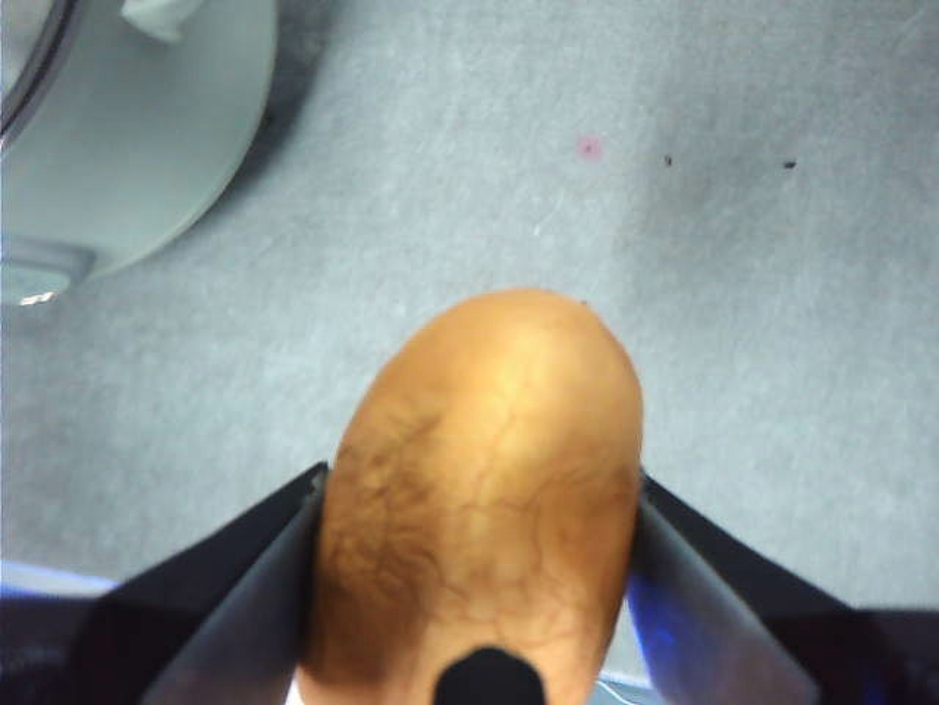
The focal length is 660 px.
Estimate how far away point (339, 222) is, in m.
0.33
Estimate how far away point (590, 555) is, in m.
0.10
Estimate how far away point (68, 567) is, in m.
0.37
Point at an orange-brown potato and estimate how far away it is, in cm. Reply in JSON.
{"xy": [484, 483], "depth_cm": 9.0}
